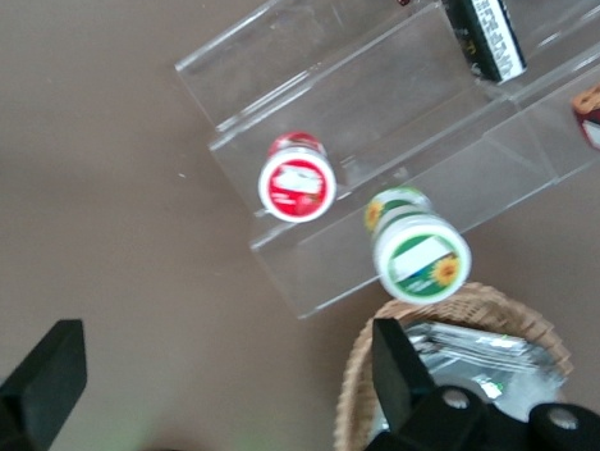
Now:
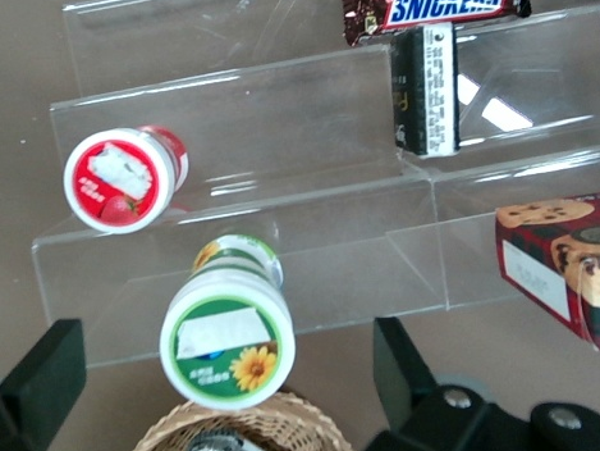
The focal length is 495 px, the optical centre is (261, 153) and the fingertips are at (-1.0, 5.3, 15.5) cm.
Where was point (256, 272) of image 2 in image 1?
[419, 212]
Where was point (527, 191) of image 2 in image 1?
[592, 74]
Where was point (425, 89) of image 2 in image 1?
[485, 34]
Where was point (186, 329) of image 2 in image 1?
[397, 264]
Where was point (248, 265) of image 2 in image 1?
[412, 210]
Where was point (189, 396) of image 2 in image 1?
[410, 300]
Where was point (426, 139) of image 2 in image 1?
[498, 69]
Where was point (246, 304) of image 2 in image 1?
[426, 236]
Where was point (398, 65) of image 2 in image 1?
[455, 19]
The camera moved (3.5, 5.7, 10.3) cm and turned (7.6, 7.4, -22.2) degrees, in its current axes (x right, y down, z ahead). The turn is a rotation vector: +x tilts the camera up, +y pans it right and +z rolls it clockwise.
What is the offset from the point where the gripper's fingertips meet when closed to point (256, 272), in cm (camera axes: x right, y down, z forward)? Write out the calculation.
Match in image 1: (419, 212)
Lens distortion: small
Corrected for the turn = (419, 212) rotated by (-7.6, -7.4, 22.2) degrees = (310, 320)
Disparity in x = 310 - 256 = 54 px
Pixels from centre = 310 - 261 = 49 px
Depth = (focal length · move right - pixels from centre · move ahead) / disparity = (495 · 3.5 - 49 · 10.3) / 54 = (1732.5 - 504.7) / 54 = 1227.8 / 54 = 22.7 cm
Right of the camera = (x - centre x) · depth / focal length = (256 - 261) · 22.7 / 495 = -0.2 cm
Down from the camera = (y - centre y) · depth / focal length = (272 - 153) · 22.7 / 495 = 5.5 cm
Offset = (right, down, depth) - fingertips = (-0.2, 5.5, 22.7) - (-1.0, 5.3, 15.5) = (0.8, 0.2, 7.2) cm
Is that point where the fingertips would close? no
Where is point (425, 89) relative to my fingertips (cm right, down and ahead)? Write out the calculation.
Match in image 1: (485, 34)
Lens distortion: small
Corrected for the turn = (485, 34) rotated by (-7.6, -7.4, 22.2) degrees = (425, 180)
Disparity in y = 180 - 89 = 91 px
Pixels from centre = 180 - 153 = 27 px
Depth = (focal length · move down - pixels from centre · move ahead) / disparity = (495 · 5.7 - 27 · 10.3) / 91 = (2821.5 - 278.1) / 91 = 2543.4 / 91 = 27.9 cm
Right of the camera = (x - centre x) · depth / focal length = (425 - 261) · 27.9 / 495 = 9.2 cm
Down from the camera = (y - centre y) · depth / focal length = (89 - 153) · 27.9 / 495 = -3.6 cm
Offset = (right, down, depth) - fingertips = (9.2, -3.6, 27.9) - (-1.0, 5.3, 15.5) = (10.2, -8.9, 12.4) cm
Is that point where the fingertips would close? no
